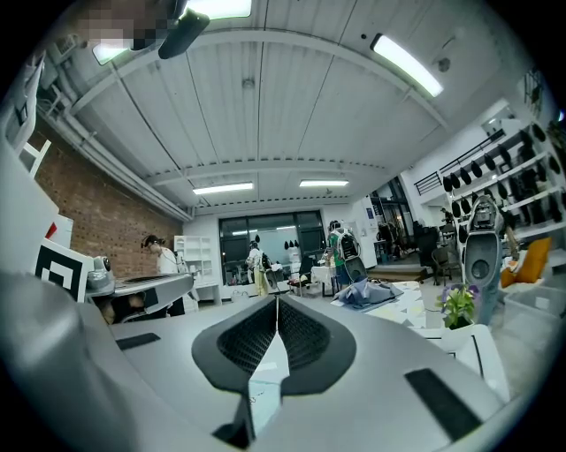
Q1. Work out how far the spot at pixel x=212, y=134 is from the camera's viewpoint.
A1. ~158.1 cm.

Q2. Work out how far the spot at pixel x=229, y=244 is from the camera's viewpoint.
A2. ~398.9 cm.

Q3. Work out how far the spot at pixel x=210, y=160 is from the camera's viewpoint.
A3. ~207.1 cm.

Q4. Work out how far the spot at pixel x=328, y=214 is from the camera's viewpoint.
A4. ~435.3 cm.

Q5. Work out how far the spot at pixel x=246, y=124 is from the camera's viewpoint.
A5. ~153.2 cm.

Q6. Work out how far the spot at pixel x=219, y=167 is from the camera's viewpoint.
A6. ~217.6 cm.

